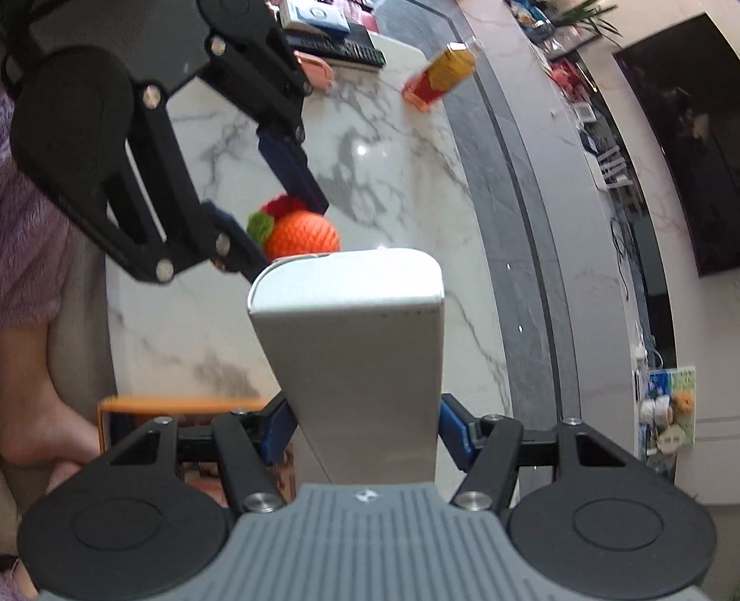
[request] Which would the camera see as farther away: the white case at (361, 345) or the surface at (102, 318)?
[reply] the surface at (102, 318)
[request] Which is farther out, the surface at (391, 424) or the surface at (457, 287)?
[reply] the surface at (457, 287)
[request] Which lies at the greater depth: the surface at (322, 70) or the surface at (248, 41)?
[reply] the surface at (322, 70)
